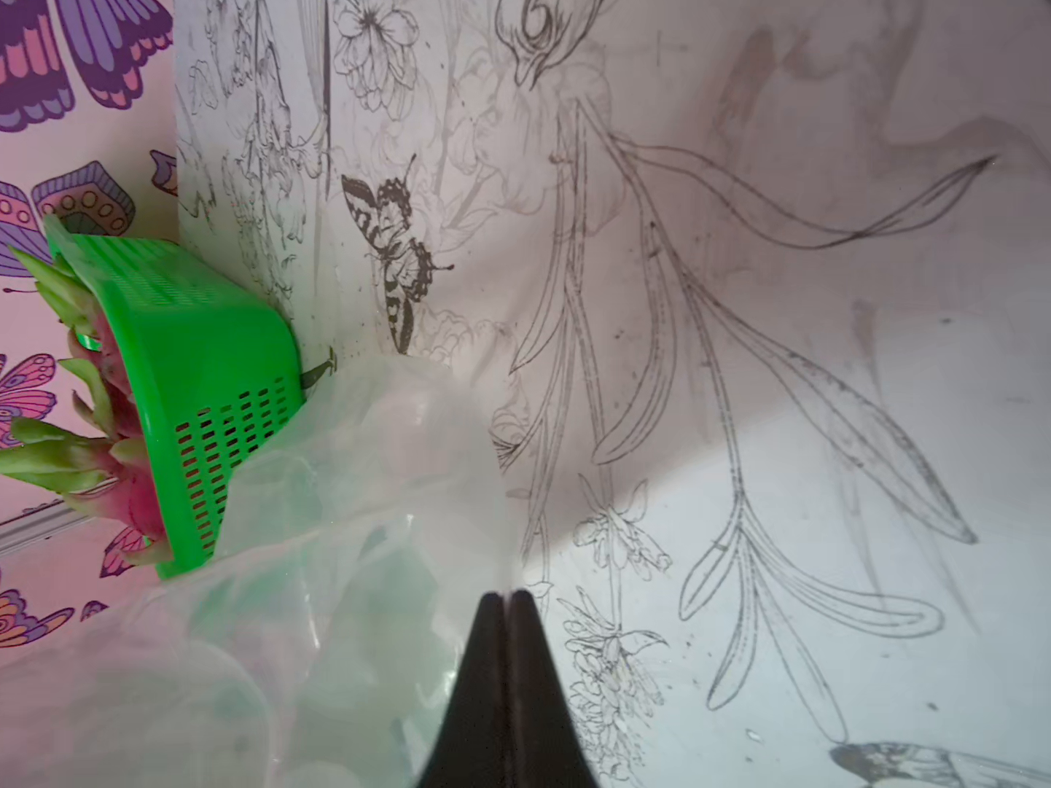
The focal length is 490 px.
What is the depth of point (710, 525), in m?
0.145
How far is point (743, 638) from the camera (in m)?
0.146
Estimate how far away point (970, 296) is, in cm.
9.4
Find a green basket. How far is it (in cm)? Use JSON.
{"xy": [208, 348], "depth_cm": 28.8}
